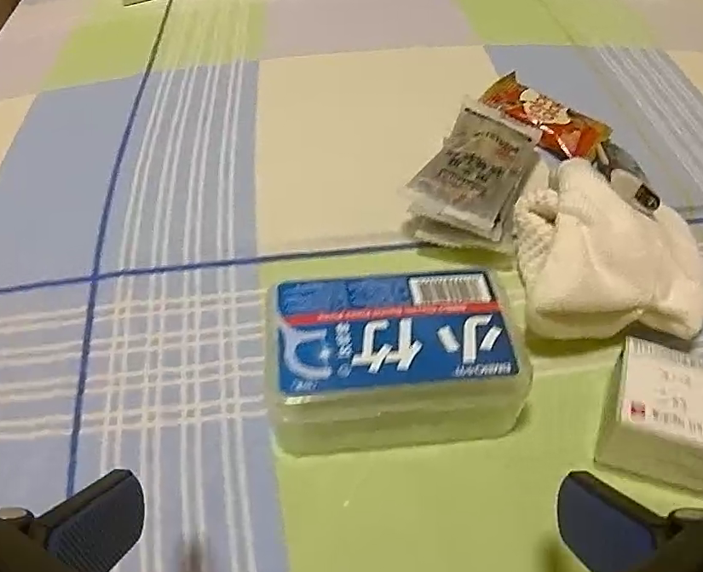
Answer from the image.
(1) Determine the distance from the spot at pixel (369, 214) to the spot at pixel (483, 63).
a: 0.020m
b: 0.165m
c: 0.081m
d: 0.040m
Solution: b
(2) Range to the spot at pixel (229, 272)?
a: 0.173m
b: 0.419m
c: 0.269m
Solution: c
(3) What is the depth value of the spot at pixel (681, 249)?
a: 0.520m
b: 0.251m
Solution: b
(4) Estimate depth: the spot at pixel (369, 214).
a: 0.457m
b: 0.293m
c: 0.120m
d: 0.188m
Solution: b
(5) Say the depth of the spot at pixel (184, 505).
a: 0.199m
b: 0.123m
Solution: a
